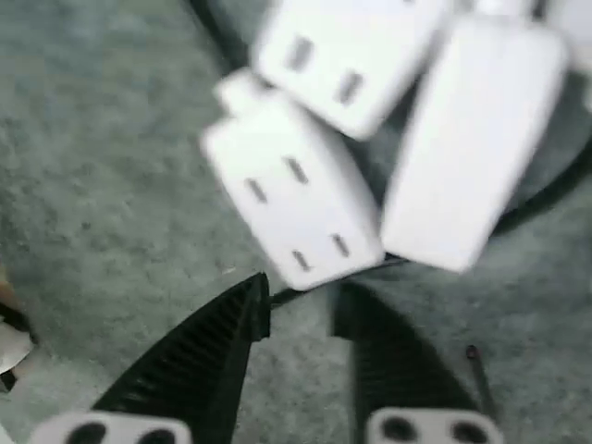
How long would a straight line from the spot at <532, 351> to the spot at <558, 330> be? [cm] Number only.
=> 1.1
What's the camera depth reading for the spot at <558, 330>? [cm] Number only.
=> 12.8
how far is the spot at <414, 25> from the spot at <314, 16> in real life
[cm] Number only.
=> 2.0
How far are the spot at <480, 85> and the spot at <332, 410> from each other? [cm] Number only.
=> 14.5
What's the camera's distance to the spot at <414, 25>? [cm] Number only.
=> 8.1
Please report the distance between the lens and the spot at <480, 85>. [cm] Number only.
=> 8.0
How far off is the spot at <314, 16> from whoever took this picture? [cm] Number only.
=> 8.6
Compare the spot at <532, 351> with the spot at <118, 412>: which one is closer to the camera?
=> spot at <118, 412>
